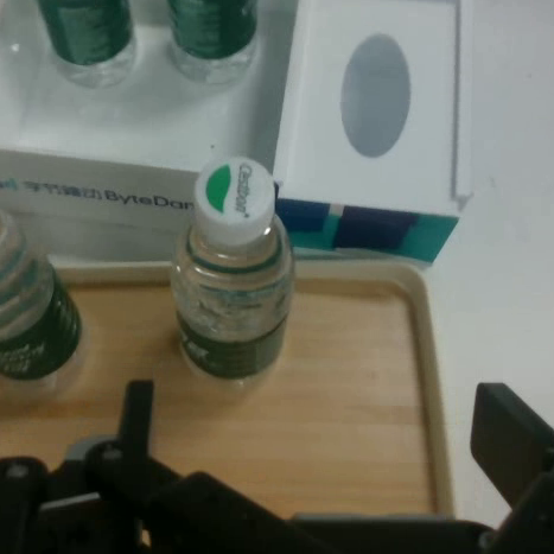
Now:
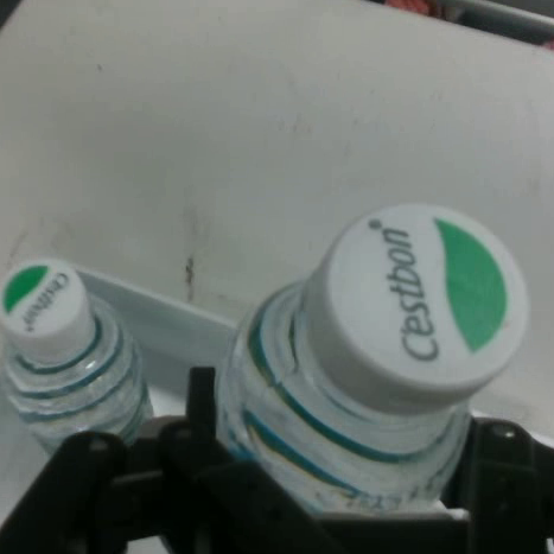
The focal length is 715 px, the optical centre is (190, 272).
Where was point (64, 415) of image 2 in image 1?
out of view
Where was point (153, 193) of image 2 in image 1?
out of view
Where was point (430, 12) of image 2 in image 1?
out of view
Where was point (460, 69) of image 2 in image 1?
out of view
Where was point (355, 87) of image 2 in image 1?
out of view
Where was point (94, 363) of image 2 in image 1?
out of view
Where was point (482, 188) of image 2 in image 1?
out of view
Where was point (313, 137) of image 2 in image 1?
out of view
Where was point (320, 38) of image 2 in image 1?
out of view
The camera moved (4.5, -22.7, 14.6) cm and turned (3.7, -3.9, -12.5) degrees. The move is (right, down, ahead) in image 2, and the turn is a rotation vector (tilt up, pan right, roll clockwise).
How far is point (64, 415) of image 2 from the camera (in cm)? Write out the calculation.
In image 1: out of view, so can't triangulate
Depth by eye ≈ 28.5 cm
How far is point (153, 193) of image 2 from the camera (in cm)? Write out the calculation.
In image 1: out of view, so can't triangulate
Depth by eye ≈ 49.0 cm
